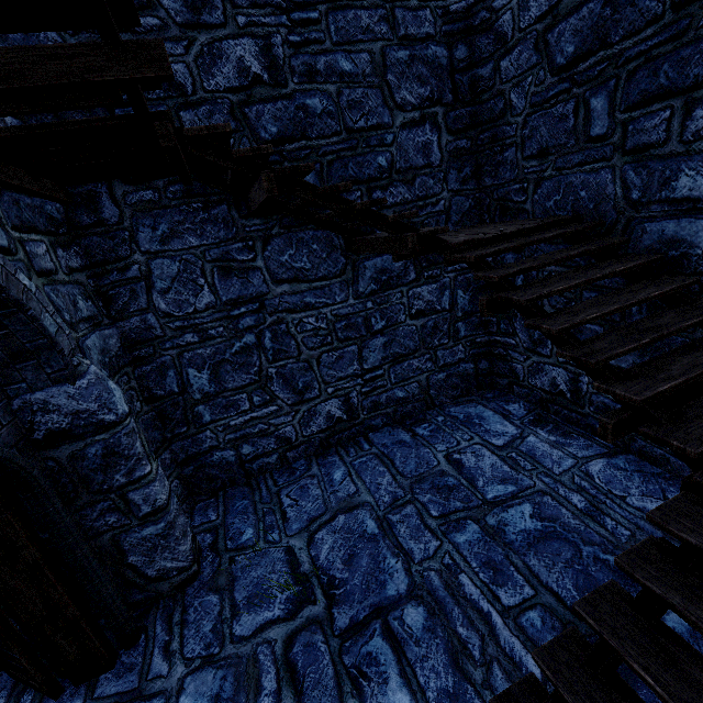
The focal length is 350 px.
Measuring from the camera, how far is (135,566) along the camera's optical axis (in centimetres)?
394

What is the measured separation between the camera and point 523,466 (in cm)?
501

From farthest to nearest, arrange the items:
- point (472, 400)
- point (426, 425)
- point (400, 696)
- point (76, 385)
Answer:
point (472, 400) → point (426, 425) → point (76, 385) → point (400, 696)

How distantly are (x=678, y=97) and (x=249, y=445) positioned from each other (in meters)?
6.63

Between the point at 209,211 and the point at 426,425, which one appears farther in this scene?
the point at 426,425

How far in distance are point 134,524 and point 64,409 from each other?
4.83 feet

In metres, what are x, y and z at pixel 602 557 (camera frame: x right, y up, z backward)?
(2.59, -2.12, -3.62)

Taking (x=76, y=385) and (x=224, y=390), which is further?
(x=224, y=390)

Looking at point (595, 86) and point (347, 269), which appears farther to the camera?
point (347, 269)

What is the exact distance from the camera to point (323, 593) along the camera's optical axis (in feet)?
12.6

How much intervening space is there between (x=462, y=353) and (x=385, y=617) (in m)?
4.56

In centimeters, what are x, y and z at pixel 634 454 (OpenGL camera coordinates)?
(384, -139, -477)

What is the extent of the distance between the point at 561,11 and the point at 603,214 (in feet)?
7.63

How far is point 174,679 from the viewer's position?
3.35 meters

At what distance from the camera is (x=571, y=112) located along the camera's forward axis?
4.23m

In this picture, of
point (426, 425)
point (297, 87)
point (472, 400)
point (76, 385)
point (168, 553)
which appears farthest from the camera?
point (472, 400)

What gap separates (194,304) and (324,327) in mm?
1931

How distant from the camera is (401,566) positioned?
13.0 ft

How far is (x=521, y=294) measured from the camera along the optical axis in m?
3.26

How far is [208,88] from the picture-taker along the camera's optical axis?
4.34 m

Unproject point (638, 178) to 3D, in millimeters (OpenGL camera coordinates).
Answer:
(3093, 1863, -3785)

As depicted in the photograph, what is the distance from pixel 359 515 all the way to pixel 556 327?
11.2 feet

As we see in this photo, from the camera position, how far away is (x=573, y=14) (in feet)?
12.8
